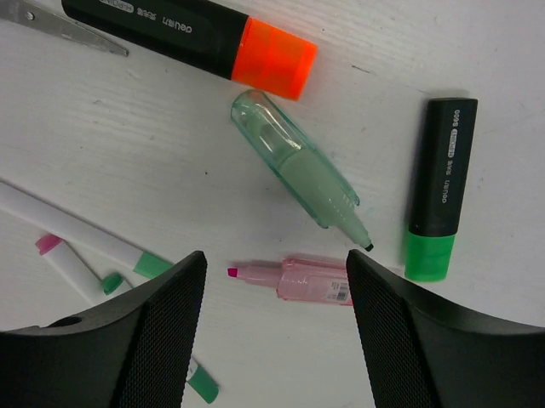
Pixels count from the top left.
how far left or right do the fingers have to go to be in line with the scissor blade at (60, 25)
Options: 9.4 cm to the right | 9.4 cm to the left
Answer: 9.4 cm to the left
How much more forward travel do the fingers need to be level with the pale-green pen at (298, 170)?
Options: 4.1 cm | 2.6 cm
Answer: 4.1 cm
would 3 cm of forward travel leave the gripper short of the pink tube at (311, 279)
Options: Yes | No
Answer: No
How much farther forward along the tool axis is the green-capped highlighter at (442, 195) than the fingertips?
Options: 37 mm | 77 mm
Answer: 37 mm
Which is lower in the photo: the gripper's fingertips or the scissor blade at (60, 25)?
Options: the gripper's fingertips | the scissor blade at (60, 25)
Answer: the gripper's fingertips
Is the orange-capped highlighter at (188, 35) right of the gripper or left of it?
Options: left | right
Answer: left
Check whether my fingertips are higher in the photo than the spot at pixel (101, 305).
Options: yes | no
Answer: yes
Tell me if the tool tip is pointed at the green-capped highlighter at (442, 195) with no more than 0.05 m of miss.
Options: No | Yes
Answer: No
